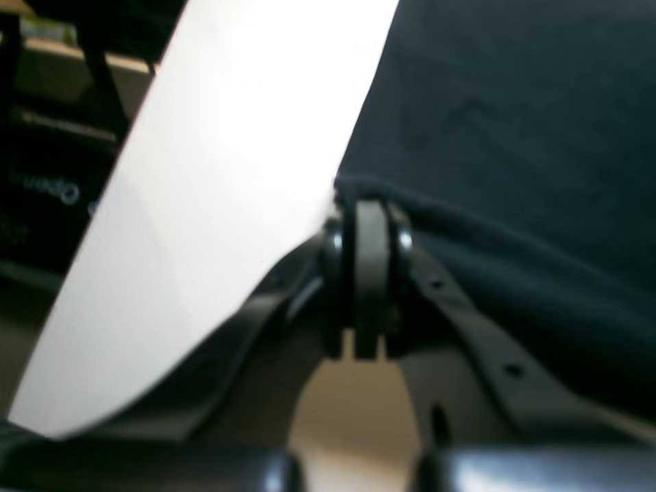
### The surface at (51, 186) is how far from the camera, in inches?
It's about 32.6 inches away.

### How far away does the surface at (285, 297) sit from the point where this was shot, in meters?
0.081 meters.

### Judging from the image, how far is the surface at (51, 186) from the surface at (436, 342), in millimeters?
Somewhere around 972 millimeters.

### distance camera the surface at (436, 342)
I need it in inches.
It's 3.2 inches away.

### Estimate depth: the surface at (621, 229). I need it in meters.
That's 0.246 meters.

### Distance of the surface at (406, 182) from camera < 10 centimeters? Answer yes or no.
No

